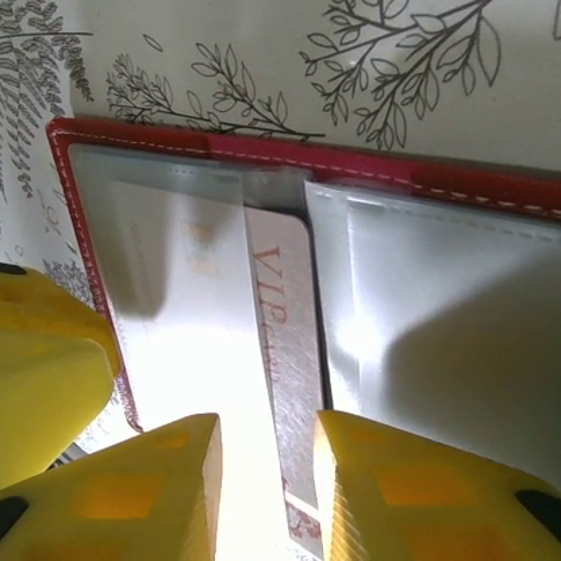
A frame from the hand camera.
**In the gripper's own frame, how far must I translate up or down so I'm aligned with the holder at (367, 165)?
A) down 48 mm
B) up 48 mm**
B)

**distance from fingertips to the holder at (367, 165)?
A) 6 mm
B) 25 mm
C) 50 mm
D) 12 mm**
C)

